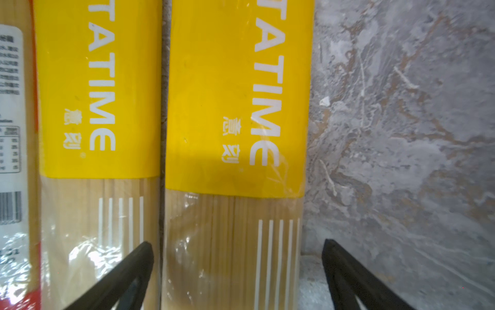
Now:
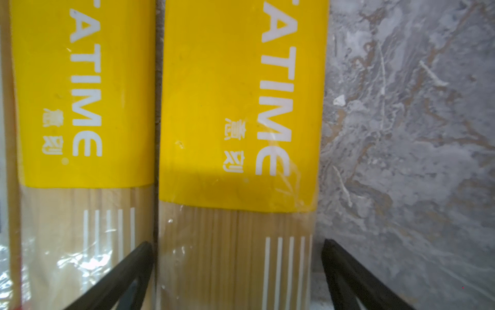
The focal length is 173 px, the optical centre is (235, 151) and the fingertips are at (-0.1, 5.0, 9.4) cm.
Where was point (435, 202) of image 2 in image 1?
[409, 190]
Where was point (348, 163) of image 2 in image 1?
[333, 157]
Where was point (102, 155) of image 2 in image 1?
[115, 149]
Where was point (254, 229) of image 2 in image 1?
[248, 213]
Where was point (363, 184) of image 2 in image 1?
[346, 175]
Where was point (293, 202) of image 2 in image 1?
[282, 189]
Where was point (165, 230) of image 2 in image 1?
[171, 215]
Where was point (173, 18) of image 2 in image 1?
[179, 31]
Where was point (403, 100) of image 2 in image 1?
[380, 101]
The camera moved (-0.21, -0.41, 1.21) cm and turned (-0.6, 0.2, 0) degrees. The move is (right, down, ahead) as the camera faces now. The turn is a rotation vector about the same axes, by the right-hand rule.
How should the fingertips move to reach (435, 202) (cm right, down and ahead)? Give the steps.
In image 1: (409, 190)
Lens distortion: small
With the camera's turn undone = (409, 190) rotated by (0.6, -0.2, 0) degrees = (407, 188)
Shift in x = 407 - 435 = -28 px
Pixels from centre = 407 - 235 = 172 px
Depth = (focal length * move right - pixels from centre * move ahead) / shift = (173 * (-0.21) - 172 * 1.21) / (-28) = (-36.33 - 208.12) / (-28) = -244.45 / (-28) = 8.7 cm
Right of the camera ~ 10.1 cm
Down from the camera ~ 2.4 cm
Offset = (right, down, depth) - fingertips = (10.1, 2.4, 8.7) - (-0.1, 5.0, 9.4) = (10.2, -2.6, -0.7) cm
Between the fingers? no
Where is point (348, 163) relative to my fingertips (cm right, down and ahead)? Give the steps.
In image 1: (333, 157)
Lens distortion: small
With the camera's turn undone = (333, 157) rotated by (0.6, -0.2, 0) degrees = (332, 155)
Shift in x = 332 - 348 = -16 px
Pixels from centre = 332 - 235 = 97 px
Depth = (focal length * move right - pixels from centre * move ahead) / shift = (173 * (-0.21) - 97 * 1.21) / (-16) = (-36.33 - 117.37) / (-16) = -153.7 / (-16) = 9.6 cm
Right of the camera = (x - centre x) * depth / focal length = (348 - 235) * 9.6 / 173 = 6.3 cm
Down from the camera = (y - centre y) * depth / focal length = (163 - 151) * 9.6 / 173 = 0.7 cm
Offset = (right, down, depth) - fingertips = (6.3, 0.7, 9.6) - (-0.1, 5.0, 9.4) = (6.4, -4.3, 0.2) cm
Between the fingers? no
